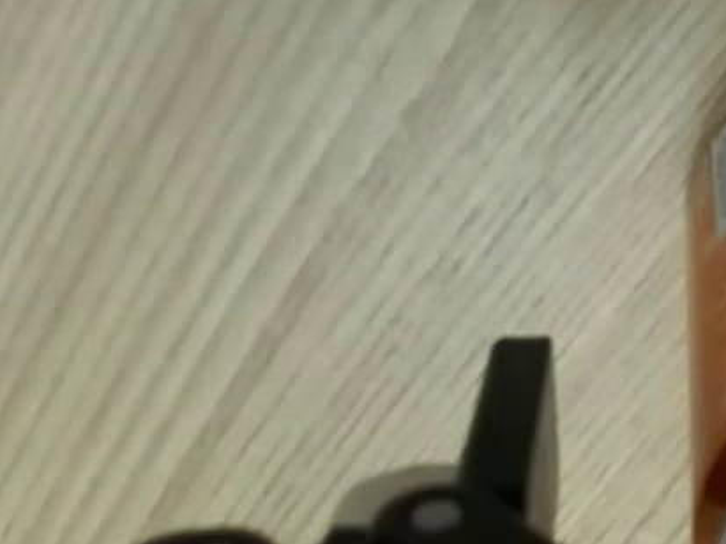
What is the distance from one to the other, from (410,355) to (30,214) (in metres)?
0.074

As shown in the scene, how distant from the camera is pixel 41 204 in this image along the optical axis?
25.8cm

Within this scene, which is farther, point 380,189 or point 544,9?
point 380,189

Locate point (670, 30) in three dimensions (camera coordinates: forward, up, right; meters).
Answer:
(0.216, 0.042, 0.052)

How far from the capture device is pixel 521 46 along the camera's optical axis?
8.80 inches

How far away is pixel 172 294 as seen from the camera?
0.262m

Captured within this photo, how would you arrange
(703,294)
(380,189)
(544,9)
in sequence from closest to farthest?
(703,294)
(544,9)
(380,189)

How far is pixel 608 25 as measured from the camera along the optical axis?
0.218 m

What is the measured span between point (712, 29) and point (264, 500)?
0.447ft

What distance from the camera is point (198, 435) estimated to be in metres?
0.276

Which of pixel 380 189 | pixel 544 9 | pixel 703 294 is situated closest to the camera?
pixel 703 294

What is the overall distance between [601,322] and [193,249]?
0.256 feet

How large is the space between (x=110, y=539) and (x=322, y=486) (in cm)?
4.8

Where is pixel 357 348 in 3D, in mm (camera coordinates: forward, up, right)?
(259, -15, 0)

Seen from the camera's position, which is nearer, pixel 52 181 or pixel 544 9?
pixel 544 9

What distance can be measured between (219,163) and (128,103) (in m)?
0.019

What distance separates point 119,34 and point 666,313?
11.0cm

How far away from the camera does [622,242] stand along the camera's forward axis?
237 mm

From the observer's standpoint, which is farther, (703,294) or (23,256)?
(23,256)

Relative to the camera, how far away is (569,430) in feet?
0.848

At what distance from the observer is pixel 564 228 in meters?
0.238

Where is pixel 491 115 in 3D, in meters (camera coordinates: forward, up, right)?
(0.231, 0.028, 0.023)

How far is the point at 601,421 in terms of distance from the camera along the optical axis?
25.6 cm
